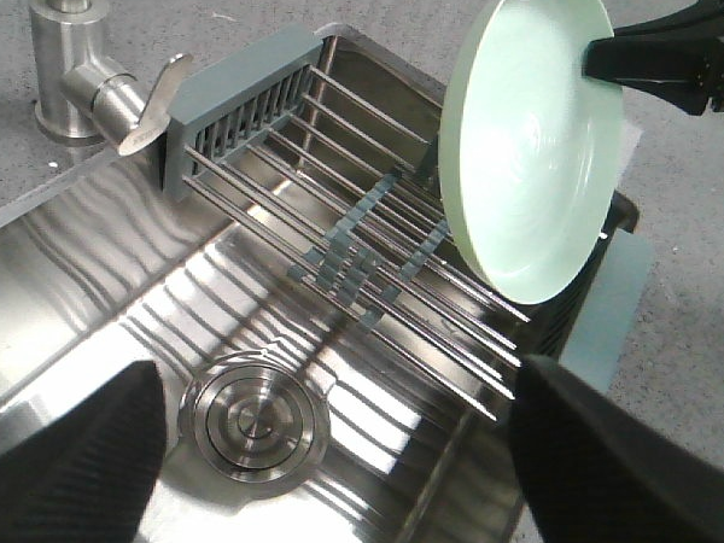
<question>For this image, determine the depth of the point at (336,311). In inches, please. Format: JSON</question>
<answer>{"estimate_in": 24.6}</answer>
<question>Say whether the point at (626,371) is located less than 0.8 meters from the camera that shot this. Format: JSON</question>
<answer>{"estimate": true}</answer>
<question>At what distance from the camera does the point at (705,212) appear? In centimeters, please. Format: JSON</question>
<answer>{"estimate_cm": 57.6}</answer>
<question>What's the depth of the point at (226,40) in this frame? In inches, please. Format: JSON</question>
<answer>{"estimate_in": 20.9}</answer>
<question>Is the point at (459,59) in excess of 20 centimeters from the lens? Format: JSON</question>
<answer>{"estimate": true}</answer>
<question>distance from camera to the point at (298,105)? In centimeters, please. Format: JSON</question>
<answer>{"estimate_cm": 59.7}</answer>
